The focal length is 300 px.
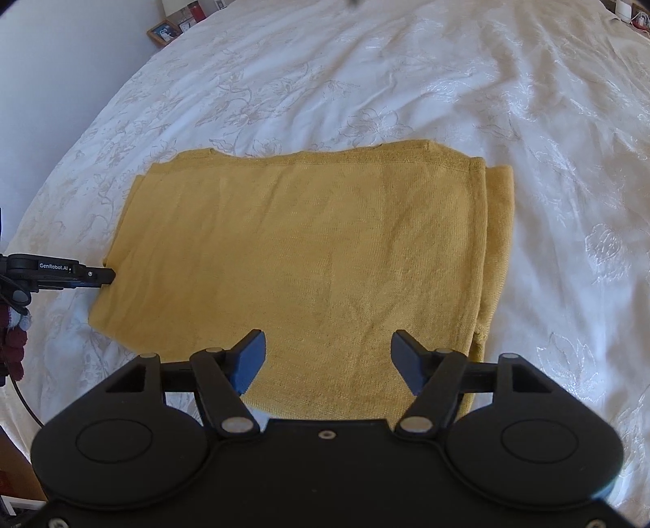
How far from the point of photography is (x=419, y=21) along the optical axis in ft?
1.42

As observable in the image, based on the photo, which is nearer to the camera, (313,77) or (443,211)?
(443,211)

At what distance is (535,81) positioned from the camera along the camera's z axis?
0.932ft

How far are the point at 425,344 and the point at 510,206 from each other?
13.1 cm

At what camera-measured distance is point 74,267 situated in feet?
0.74

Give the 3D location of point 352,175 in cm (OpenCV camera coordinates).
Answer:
(2.0, -8.5, 26.7)

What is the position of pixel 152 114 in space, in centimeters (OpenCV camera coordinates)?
(-37.0, -32.0, 49.2)

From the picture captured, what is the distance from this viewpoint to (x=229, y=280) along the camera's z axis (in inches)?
10.00

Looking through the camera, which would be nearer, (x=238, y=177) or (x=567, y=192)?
(x=567, y=192)

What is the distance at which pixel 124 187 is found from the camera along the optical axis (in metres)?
0.39

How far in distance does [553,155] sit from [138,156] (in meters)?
0.59

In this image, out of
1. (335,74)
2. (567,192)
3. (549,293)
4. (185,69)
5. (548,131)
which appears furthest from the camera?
(185,69)

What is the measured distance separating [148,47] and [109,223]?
1.71m

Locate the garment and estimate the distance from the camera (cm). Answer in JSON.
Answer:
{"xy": [325, 252], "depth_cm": 24.0}

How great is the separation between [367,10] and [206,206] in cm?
62.3

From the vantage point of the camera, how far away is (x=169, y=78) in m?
0.57

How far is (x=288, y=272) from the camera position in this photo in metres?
0.24

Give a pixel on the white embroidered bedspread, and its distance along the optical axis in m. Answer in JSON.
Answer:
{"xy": [528, 121], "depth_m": 0.251}

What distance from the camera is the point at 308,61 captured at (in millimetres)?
420

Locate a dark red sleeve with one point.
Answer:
(12,341)
